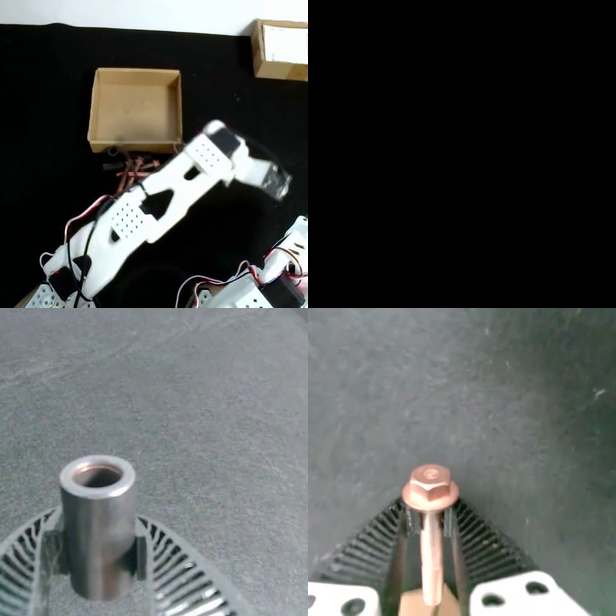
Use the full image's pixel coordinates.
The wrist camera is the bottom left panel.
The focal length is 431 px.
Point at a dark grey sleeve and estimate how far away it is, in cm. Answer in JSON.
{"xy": [97, 522], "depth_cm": 11.6}
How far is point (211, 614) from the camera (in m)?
0.092
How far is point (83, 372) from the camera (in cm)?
30.6
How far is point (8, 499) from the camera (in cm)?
23.6
